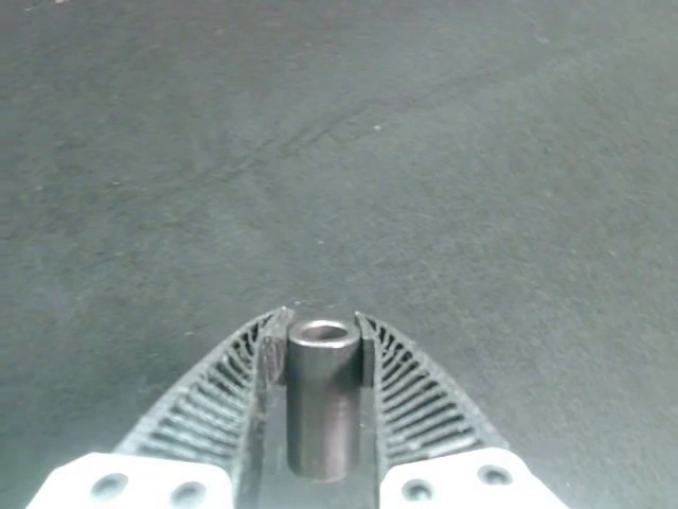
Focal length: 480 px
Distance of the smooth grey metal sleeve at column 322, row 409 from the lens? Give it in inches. 4.8
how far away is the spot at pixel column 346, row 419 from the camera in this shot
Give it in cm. 12.4
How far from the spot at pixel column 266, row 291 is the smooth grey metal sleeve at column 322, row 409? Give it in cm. 9.6
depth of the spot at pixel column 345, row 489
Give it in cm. 18.1
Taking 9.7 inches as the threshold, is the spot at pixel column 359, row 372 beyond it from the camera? Nope.
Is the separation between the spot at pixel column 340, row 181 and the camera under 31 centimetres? Yep.
